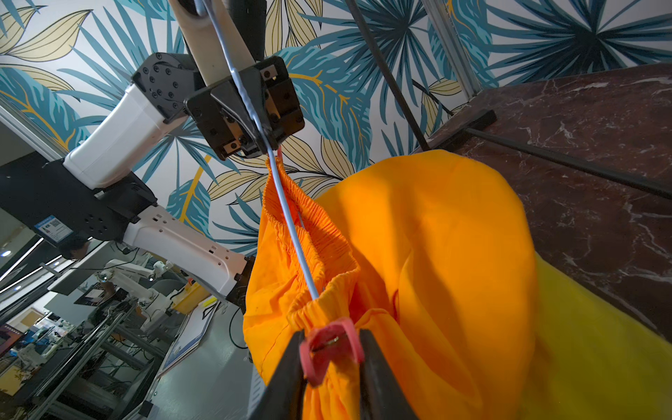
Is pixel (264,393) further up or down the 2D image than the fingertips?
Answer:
down
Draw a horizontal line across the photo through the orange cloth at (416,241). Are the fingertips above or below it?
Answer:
below
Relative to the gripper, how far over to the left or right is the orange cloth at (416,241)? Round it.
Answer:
right: 7 cm
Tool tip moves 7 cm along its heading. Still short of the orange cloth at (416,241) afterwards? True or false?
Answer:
true
